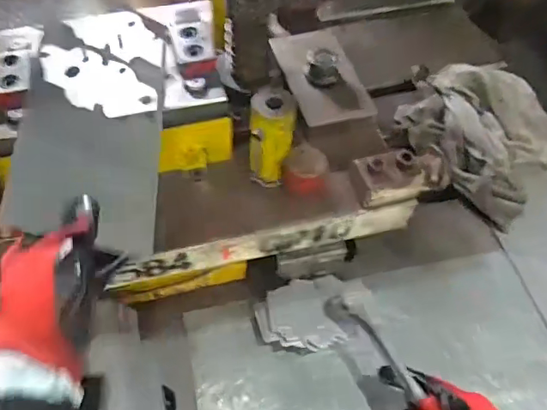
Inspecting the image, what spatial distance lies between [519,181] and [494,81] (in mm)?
144

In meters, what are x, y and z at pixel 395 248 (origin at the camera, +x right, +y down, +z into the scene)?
(0.144, 0.052, 0.623)

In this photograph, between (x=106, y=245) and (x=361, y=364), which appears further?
(x=361, y=364)

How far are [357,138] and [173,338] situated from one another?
0.978 ft

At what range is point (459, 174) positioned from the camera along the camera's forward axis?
69.9 cm

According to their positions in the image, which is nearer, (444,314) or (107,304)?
(107,304)

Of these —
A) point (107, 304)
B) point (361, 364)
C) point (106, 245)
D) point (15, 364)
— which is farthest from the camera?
point (361, 364)

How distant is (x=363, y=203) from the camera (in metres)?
0.528

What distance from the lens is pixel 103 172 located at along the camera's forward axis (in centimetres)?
41.9

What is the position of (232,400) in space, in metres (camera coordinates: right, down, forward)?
(-0.045, 0.209, 0.539)

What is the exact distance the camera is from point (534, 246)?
0.645m

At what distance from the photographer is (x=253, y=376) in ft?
1.813

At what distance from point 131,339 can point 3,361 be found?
0.223 m

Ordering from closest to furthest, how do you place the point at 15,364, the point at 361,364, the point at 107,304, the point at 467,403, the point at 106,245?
the point at 15,364 → the point at 106,245 → the point at 467,403 → the point at 107,304 → the point at 361,364

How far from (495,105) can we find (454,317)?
1.053 ft

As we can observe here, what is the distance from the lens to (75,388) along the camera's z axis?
324mm

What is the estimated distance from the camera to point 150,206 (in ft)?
1.416

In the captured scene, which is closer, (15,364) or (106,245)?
(15,364)

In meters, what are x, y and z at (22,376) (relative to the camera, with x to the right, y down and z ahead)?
(-0.153, 0.105, 0.296)

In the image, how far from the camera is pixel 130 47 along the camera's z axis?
20.81 inches

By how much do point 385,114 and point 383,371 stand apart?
1.565ft

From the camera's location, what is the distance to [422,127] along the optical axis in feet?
2.434

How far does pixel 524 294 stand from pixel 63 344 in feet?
1.721
